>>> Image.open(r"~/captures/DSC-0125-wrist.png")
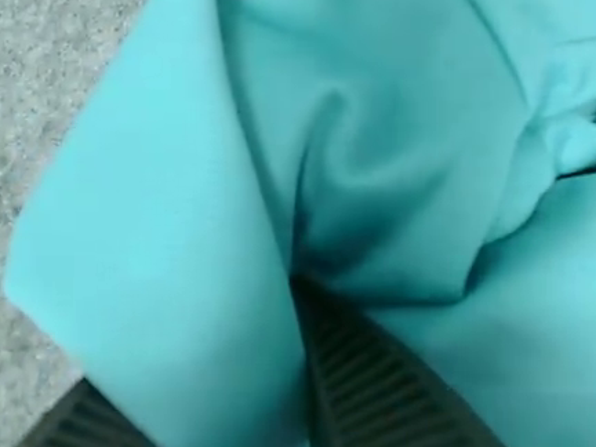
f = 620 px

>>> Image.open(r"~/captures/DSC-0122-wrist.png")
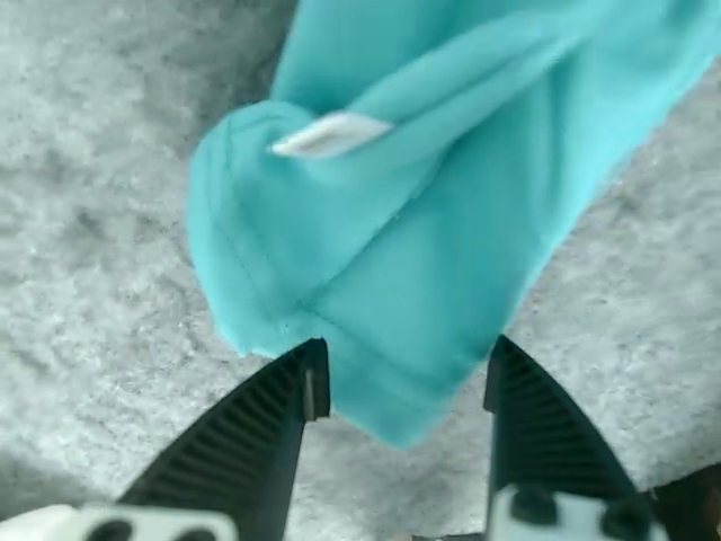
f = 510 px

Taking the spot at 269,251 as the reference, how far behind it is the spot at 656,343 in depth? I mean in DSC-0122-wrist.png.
5.1 cm
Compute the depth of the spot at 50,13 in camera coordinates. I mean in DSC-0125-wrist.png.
19.2 cm
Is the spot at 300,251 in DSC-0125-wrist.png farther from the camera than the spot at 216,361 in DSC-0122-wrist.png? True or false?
False
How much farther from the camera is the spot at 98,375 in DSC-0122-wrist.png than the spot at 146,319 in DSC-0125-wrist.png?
7.7 cm
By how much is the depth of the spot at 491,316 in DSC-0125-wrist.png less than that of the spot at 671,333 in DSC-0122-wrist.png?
4.9 cm
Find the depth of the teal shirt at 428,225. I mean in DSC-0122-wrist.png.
12.6 cm
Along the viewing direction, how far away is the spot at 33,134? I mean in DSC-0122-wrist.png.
12.6 cm
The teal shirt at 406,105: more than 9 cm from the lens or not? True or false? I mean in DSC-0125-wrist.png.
True
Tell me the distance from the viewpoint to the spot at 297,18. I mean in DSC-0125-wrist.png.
12.0 cm
